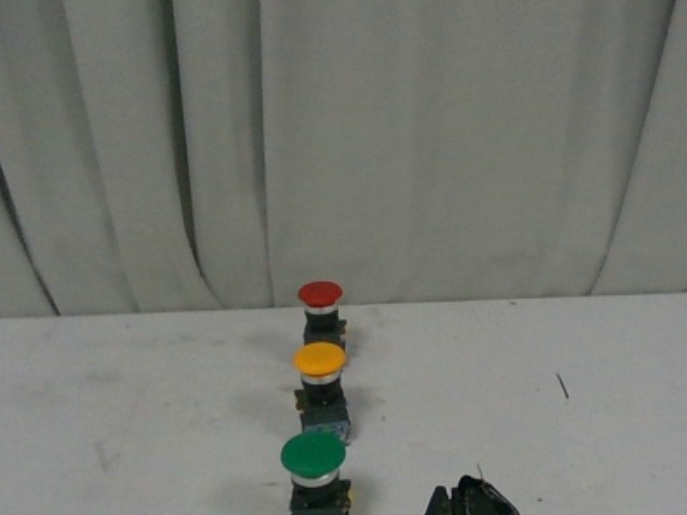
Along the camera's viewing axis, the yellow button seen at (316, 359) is 494 millimetres out.
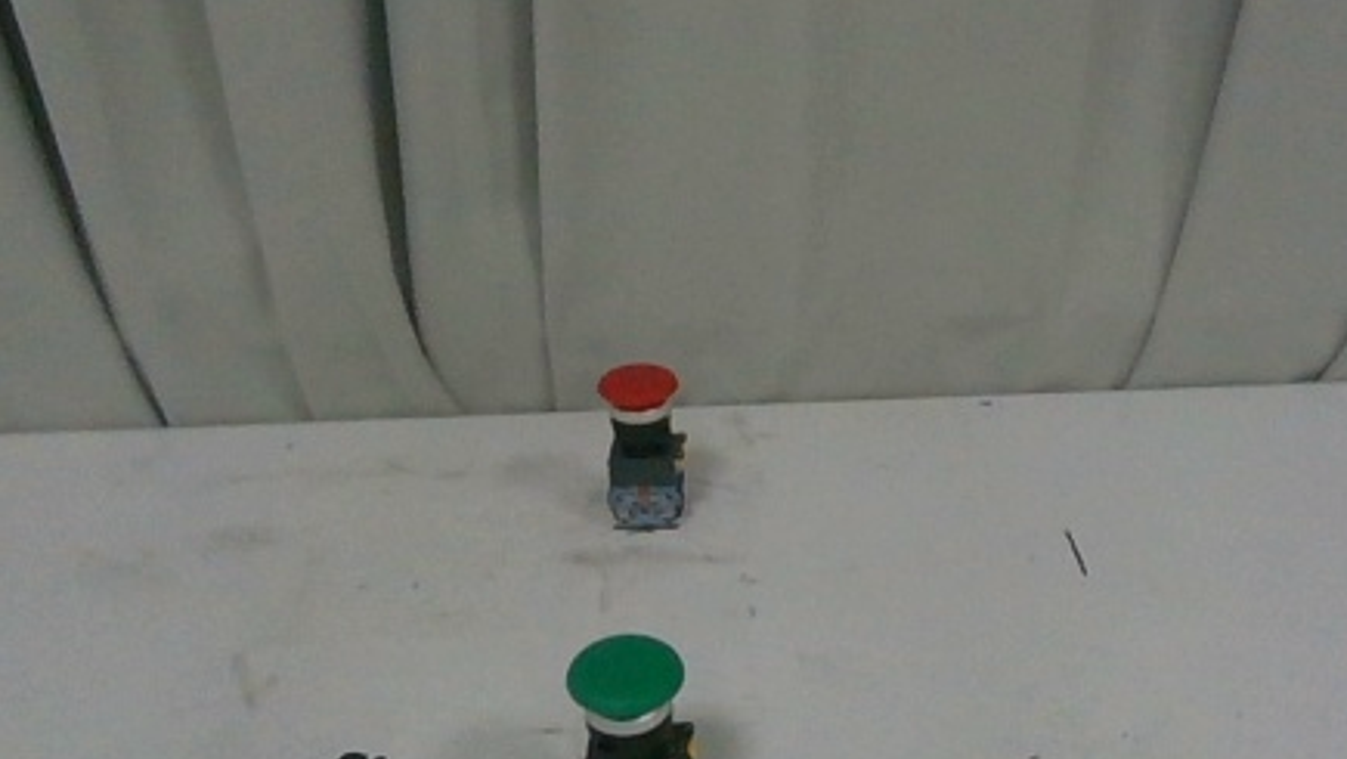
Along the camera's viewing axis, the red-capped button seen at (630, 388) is 585 millimetres out.
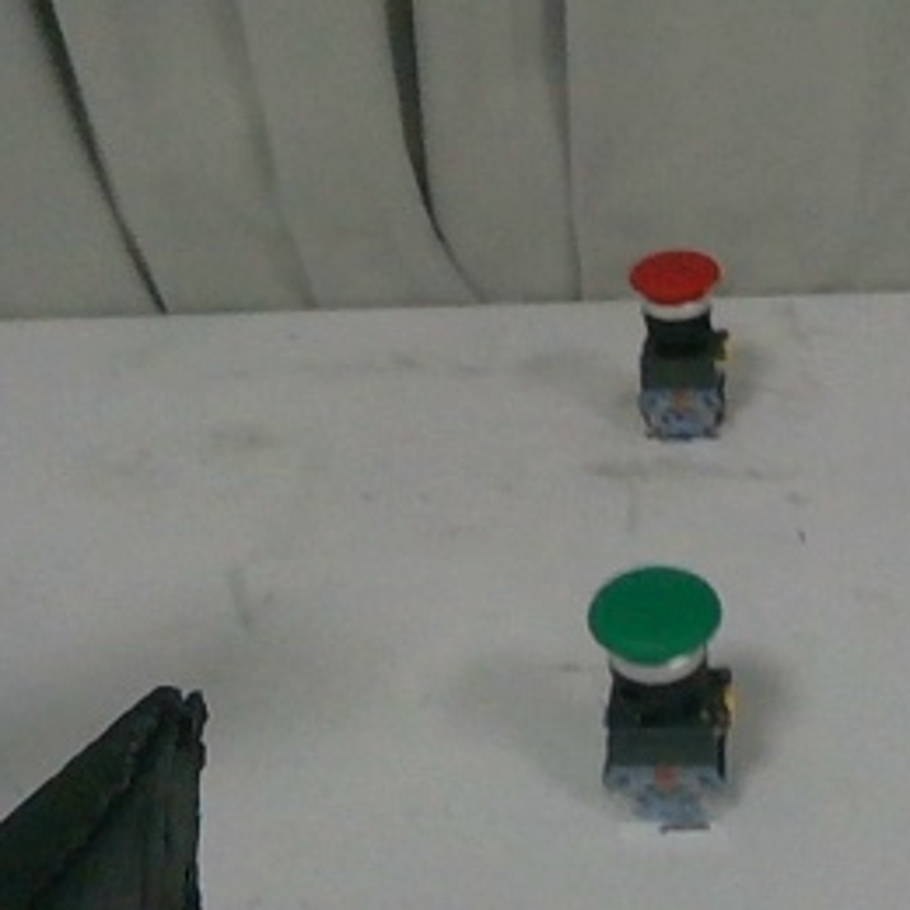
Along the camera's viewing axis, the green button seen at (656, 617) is 400 millimetres out.
